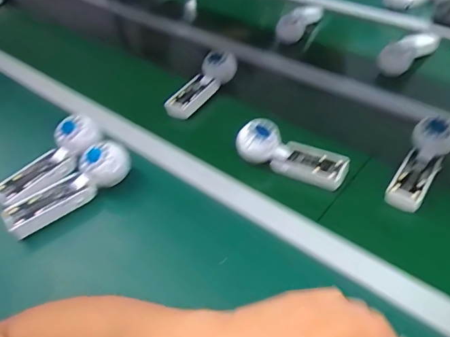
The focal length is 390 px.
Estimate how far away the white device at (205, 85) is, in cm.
75.5
